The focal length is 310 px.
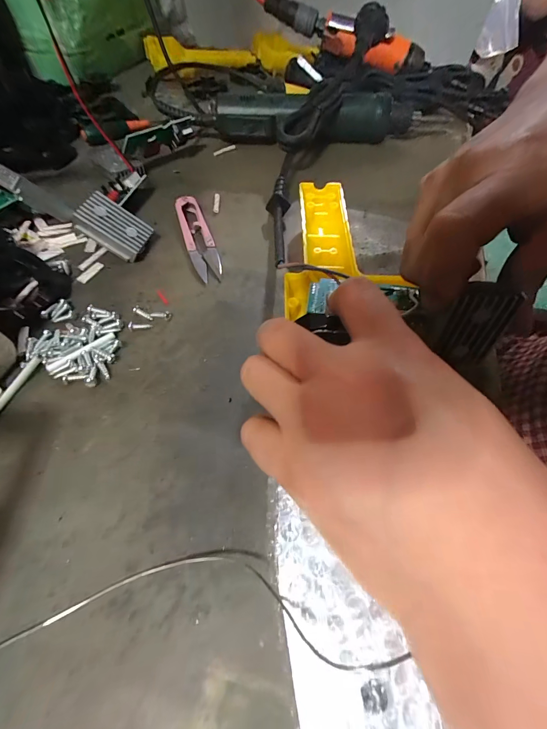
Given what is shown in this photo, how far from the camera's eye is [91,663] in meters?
0.114

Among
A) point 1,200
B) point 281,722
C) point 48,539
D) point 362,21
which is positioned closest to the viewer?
point 281,722

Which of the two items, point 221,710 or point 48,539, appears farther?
point 48,539

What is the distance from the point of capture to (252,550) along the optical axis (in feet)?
0.437

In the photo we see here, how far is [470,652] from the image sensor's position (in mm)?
73

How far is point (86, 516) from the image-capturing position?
142 mm

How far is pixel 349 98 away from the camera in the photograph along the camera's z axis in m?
0.319

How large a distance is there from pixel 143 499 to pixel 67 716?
70 mm

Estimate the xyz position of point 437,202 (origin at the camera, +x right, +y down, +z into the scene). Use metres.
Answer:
(0.078, -0.077, 0.149)

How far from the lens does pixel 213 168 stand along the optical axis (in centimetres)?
32.4

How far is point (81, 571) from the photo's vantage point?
0.428 ft

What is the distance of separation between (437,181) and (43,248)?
27.4cm

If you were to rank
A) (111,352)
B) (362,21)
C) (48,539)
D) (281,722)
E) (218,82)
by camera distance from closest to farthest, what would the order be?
1. (281,722)
2. (48,539)
3. (111,352)
4. (362,21)
5. (218,82)

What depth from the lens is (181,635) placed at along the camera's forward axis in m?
0.117

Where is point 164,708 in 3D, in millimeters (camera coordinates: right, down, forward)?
(-37, 117, 107)

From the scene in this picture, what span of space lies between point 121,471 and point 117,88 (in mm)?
541

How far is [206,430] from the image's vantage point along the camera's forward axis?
0.163m

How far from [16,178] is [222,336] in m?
0.190

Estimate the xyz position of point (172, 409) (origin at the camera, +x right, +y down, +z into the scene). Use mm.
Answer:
(-55, 24, 170)

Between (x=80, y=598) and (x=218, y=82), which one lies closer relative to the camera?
(x=80, y=598)

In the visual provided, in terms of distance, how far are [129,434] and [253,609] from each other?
0.098 meters

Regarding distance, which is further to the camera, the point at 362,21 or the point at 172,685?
the point at 362,21

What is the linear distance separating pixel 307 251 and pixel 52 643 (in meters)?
0.236
